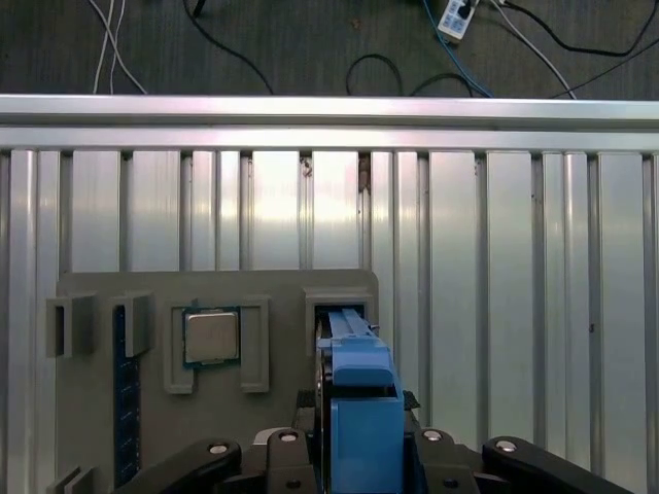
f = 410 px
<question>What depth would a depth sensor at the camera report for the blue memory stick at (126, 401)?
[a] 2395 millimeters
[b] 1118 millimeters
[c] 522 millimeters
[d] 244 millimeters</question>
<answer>d</answer>
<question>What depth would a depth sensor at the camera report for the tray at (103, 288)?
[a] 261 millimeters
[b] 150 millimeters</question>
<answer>a</answer>
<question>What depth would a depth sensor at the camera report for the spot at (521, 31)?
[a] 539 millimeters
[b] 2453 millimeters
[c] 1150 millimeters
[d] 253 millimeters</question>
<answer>c</answer>
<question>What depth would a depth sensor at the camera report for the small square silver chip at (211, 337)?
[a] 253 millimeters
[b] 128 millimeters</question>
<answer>a</answer>
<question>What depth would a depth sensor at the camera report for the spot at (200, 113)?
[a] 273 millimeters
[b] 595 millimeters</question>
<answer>a</answer>
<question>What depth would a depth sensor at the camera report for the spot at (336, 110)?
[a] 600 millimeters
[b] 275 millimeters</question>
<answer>b</answer>
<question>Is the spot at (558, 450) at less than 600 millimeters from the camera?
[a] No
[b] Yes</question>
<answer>b</answer>
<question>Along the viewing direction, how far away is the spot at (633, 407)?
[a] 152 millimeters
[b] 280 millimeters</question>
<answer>b</answer>
